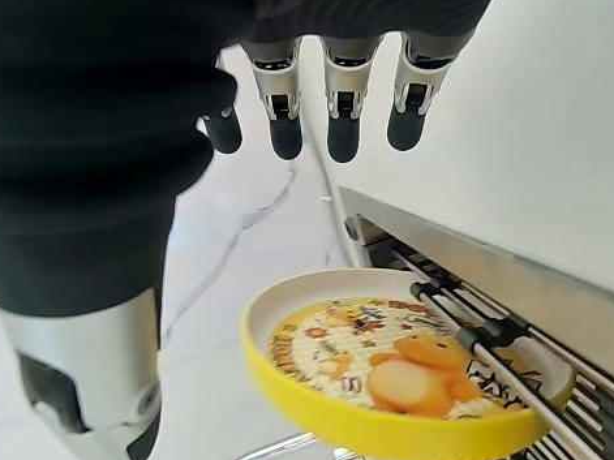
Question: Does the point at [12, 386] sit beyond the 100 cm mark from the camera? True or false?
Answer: False

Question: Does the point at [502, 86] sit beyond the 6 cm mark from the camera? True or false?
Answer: True

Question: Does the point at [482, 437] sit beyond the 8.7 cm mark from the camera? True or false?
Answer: True

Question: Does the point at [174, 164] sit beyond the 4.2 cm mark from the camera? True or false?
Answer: True

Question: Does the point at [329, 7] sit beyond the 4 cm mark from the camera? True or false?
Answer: True

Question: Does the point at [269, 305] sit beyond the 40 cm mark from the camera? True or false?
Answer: False

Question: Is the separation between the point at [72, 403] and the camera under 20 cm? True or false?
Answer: True

